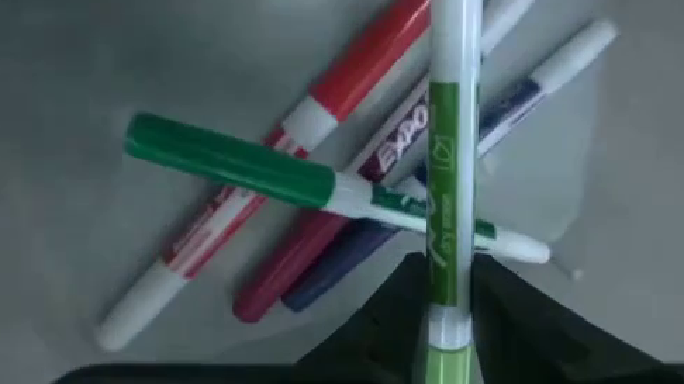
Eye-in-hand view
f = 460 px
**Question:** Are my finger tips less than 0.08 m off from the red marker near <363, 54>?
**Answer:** Yes.

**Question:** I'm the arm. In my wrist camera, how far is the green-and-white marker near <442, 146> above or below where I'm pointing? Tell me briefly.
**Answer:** It's 0.031 m up.

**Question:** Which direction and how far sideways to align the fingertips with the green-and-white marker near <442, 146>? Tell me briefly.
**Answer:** 0.003 m left, roughly.

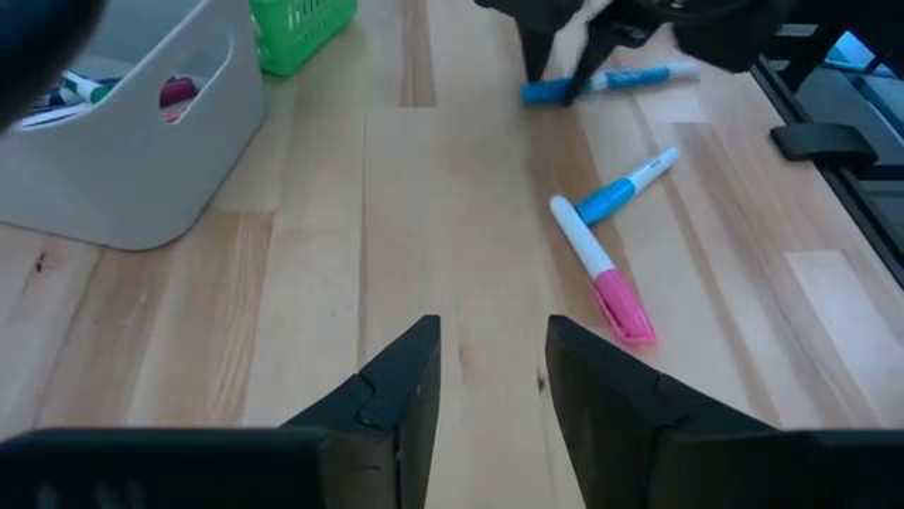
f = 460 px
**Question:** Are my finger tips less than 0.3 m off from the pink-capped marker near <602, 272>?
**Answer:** Yes.

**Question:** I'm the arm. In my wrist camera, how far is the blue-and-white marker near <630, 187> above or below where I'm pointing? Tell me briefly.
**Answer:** It's 0.009 m up.

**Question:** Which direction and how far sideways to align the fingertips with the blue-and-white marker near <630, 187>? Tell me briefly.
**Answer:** 0.083 m right, roughly.

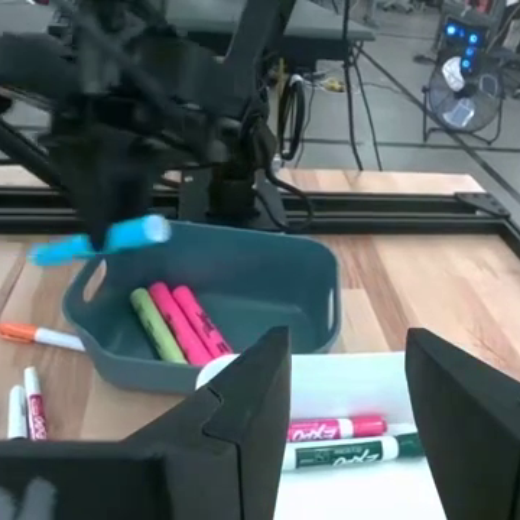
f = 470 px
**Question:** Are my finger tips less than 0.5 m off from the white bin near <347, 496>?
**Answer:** Yes.

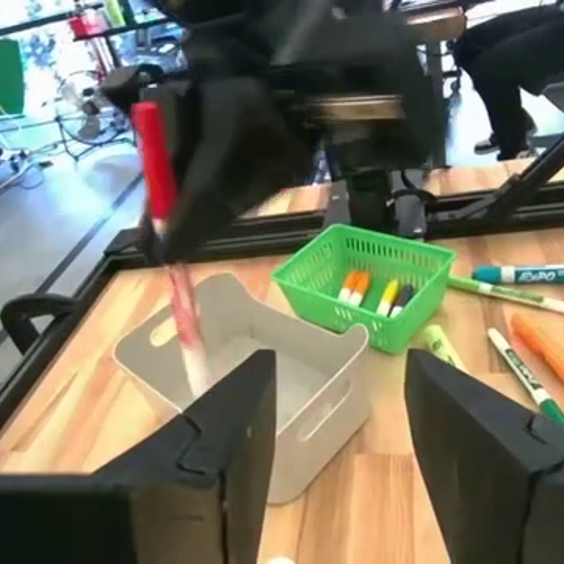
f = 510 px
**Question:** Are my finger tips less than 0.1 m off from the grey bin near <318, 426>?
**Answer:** No.

